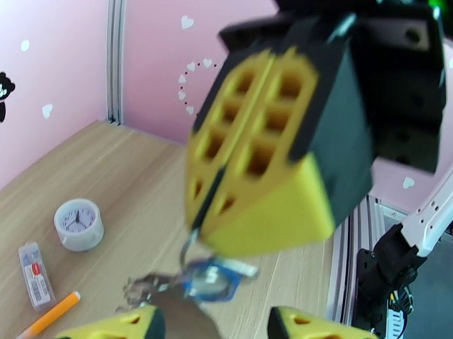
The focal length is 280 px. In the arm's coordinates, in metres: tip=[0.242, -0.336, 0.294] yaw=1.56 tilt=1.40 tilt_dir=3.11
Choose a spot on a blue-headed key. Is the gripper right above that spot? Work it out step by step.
Blue-headed key: pixel (212, 284)
Going straight down, the gripper lands at: (222, 317)
Error right in the picture ~ -0.005 m
Error up in the picture ~ 0.006 m
Picture right, in the arm's axes = (cos(yaw), sin(yaw)) = (cos(1.56), sin(1.56)) = (0.011, 1.000)
Picture up, in the arm's axes = (-sin(yaw), cos(yaw)) = (-1.000, 0.011)
Move = error right * picture right + error up * picture up = -0.005 * (0.011, 1.000) + 0.006 * (-1.000, 0.011) = (-0.006, -0.005) m
Goal = tip + move = (0.242, -0.336) + (-0.006, -0.005) = (0.236, -0.341) m
Distance to move = sqrt((-0.006)**2 + (-0.005)**2) = 0.008 m
Lined up (within 0.02 m)? 0.008 < 0.02, so yes
